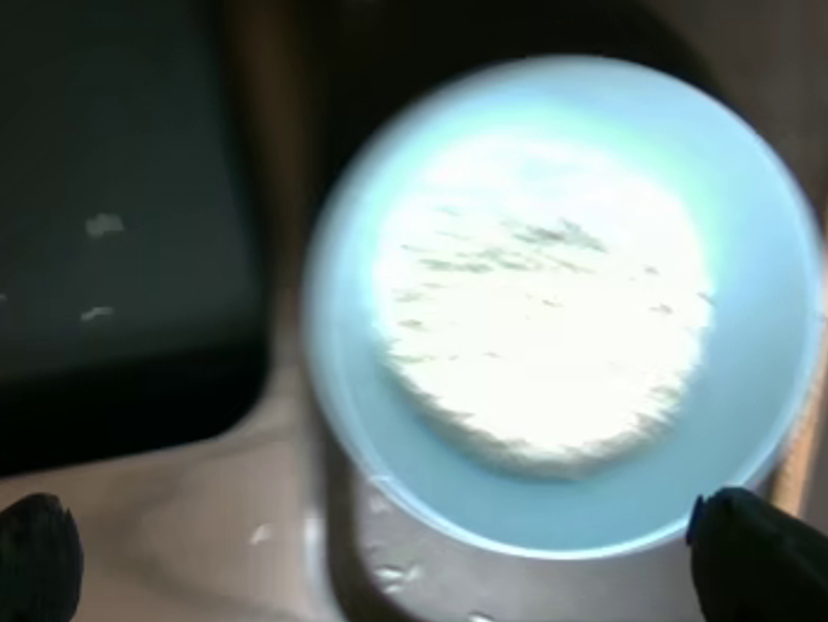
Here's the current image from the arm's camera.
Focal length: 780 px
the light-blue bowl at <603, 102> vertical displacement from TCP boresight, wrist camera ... Up: 23 millimetres.
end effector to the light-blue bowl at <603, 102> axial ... 120 millimetres.
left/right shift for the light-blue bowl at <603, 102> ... Right: 56 millimetres.
